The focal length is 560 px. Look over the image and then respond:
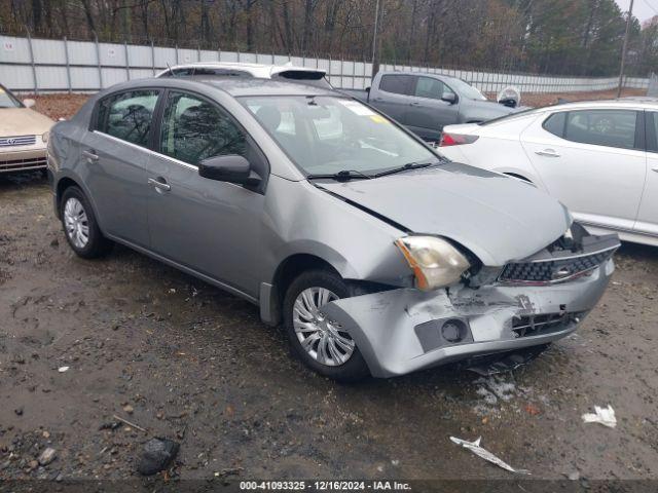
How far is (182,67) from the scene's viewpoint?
8.99 meters

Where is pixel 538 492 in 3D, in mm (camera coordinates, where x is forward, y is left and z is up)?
(2551, -953, -1121)

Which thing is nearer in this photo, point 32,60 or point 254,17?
point 32,60

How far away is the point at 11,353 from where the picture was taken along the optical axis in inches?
140

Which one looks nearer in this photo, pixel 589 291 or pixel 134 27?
pixel 589 291

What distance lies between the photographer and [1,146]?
7.35m

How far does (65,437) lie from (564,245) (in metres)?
2.97

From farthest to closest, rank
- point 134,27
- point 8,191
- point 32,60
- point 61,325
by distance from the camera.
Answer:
1. point 134,27
2. point 32,60
3. point 8,191
4. point 61,325

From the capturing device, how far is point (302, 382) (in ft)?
10.9

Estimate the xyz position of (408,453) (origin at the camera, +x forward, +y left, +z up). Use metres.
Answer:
(2.77, -0.39, -1.03)

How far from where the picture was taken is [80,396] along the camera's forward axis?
3.13 meters

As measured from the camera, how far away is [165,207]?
13.4 feet

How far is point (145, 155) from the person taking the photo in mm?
4238

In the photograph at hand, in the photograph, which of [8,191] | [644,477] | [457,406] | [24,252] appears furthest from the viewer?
[8,191]

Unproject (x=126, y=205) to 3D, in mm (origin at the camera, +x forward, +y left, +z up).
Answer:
(4434, 1599, 321)

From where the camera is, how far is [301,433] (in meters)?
2.89

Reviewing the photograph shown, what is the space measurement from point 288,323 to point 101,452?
4.09 ft

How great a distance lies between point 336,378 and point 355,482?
73 cm

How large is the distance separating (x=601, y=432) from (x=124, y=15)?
31.7 metres

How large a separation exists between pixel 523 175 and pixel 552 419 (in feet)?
11.9

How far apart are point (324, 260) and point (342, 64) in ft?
98.4

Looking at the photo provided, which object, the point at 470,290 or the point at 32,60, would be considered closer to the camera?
the point at 470,290

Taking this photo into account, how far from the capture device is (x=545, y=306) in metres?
3.04
